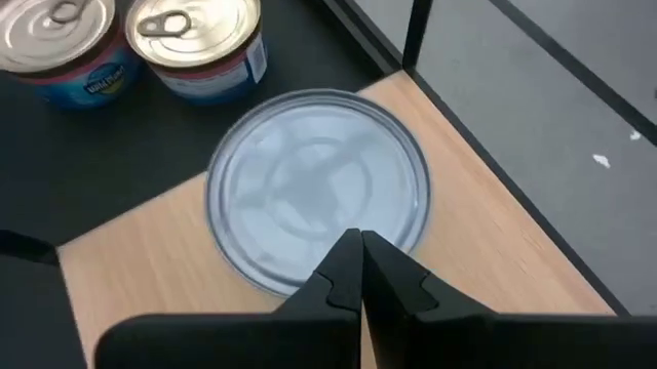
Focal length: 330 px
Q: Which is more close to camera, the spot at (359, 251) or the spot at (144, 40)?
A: Comparing the spot at (359, 251) and the spot at (144, 40), the smaller distance from the camera belongs to the spot at (359, 251).
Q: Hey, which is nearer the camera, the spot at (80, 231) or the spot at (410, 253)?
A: In this photo, of the spot at (80, 231) and the spot at (410, 253), the one closer to the camera is the spot at (410, 253).
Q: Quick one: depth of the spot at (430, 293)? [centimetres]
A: As far as I can tell, the spot at (430, 293) is 7 cm from the camera.
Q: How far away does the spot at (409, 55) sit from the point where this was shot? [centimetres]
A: The range from the camera to the spot at (409, 55) is 17 cm.
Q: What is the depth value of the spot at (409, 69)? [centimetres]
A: Relative to the camera, the spot at (409, 69) sits at a depth of 18 cm.
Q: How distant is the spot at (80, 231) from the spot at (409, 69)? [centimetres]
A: distance from the spot at (409, 69) to the spot at (80, 231) is roughly 21 cm
